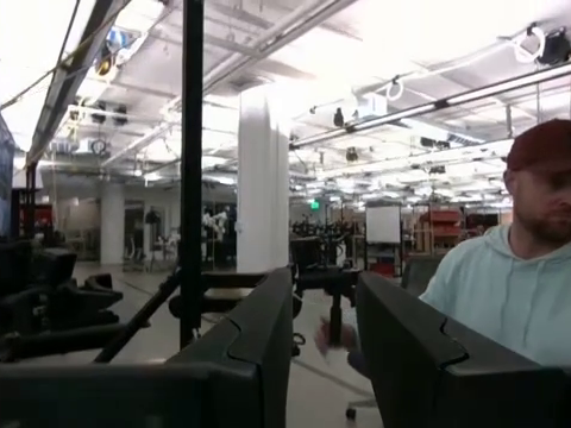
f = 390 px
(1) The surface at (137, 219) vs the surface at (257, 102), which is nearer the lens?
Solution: surface at (257, 102)
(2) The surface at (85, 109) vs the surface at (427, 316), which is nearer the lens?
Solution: surface at (427, 316)
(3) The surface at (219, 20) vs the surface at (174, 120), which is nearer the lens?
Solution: surface at (219, 20)
